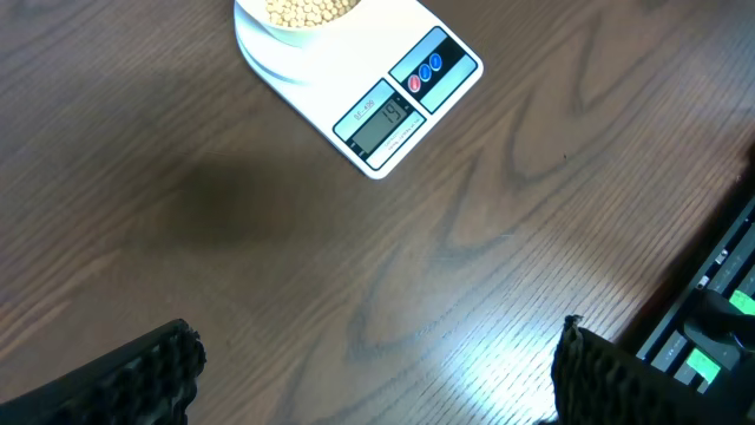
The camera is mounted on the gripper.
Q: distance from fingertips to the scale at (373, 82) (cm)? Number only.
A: 28.9
